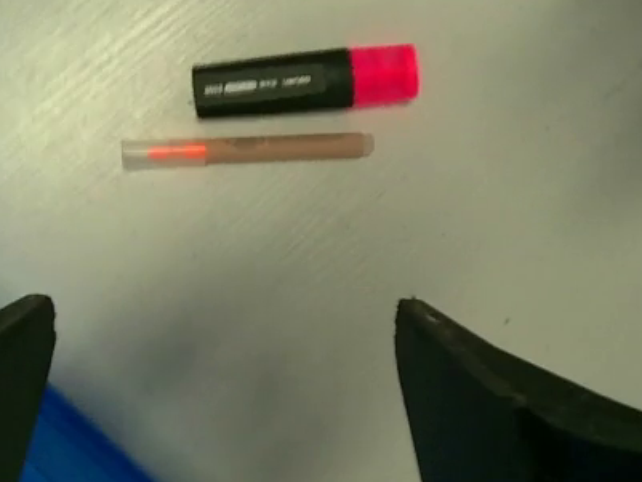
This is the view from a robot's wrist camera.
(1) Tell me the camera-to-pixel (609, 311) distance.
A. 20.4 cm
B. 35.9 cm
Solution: B
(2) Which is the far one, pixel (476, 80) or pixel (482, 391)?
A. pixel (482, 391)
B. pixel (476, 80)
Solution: B
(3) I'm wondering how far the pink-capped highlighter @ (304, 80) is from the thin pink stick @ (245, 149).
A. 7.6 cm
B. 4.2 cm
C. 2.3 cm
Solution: B
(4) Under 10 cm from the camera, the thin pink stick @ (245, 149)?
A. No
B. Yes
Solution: A
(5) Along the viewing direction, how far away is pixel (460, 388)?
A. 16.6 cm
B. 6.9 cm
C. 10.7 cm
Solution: C
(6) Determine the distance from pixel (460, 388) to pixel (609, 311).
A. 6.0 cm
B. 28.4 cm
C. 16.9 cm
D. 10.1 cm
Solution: B
